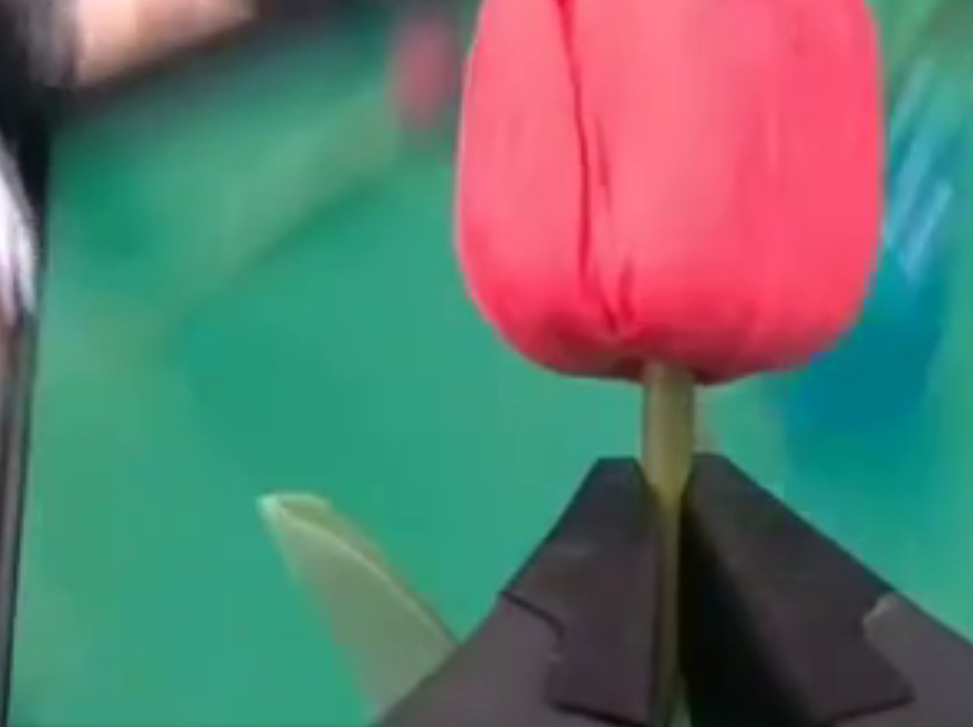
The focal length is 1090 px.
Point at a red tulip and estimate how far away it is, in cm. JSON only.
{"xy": [669, 131], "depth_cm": 9.2}
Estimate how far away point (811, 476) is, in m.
0.391
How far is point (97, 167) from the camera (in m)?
0.635
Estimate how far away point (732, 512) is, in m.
0.091
